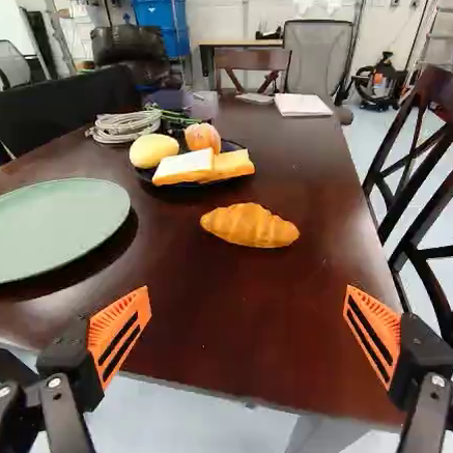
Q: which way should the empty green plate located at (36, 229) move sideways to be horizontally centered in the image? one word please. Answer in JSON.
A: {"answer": "right"}
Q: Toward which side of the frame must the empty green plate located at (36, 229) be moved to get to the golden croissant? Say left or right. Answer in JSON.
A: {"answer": "right"}
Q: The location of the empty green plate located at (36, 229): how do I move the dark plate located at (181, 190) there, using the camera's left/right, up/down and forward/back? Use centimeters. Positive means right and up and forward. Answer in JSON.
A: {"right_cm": -18.5, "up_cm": -7.8, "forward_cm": -10.9}
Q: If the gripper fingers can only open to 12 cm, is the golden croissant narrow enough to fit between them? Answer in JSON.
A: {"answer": true}
